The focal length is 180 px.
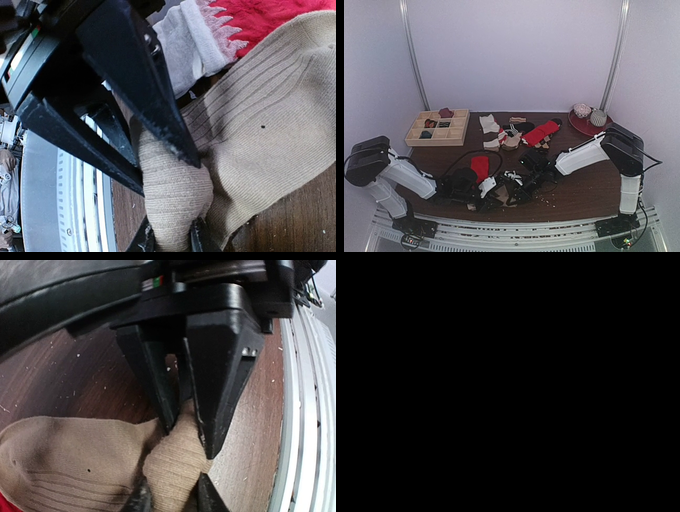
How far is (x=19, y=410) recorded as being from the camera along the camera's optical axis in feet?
0.368

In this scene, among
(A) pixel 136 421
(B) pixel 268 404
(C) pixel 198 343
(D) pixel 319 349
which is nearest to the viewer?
(C) pixel 198 343

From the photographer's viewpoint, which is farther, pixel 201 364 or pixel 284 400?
pixel 284 400

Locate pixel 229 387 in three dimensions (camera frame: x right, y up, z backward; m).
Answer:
(0.023, 0.001, -0.070)

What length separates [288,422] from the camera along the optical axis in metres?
0.142

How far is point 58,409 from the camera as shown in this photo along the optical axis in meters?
0.120

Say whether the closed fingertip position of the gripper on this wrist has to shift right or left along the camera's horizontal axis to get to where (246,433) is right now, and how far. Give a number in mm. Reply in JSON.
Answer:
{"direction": "right", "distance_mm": 59}

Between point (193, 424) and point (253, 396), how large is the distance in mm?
87

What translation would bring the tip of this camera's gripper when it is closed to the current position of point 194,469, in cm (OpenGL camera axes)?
(1.1, 1.2, 0.9)

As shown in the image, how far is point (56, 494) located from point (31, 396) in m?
0.085

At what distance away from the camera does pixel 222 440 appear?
0.094 metres

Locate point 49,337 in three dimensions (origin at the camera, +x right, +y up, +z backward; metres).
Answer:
(-0.130, 0.057, -0.150)

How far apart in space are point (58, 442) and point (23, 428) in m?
0.038

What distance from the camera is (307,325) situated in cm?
23.0

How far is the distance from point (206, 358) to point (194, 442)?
0.148 feet

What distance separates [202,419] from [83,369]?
4.42 inches

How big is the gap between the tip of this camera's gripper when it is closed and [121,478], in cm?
3.4

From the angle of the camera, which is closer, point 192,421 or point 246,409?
point 192,421

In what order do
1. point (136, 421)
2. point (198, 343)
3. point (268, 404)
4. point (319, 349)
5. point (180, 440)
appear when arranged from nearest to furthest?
point (198, 343)
point (180, 440)
point (136, 421)
point (268, 404)
point (319, 349)

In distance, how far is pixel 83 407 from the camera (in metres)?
0.124

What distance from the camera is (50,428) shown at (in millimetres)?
111

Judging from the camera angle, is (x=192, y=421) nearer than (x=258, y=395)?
Yes

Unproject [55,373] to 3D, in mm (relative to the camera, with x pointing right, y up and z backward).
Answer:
(-104, 15, -133)

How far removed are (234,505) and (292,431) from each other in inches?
3.46

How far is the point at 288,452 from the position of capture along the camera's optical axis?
0.419 feet

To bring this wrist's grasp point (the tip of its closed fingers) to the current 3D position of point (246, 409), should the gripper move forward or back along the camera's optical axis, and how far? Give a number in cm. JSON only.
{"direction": "forward", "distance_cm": 4.8}

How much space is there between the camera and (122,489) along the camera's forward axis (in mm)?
98
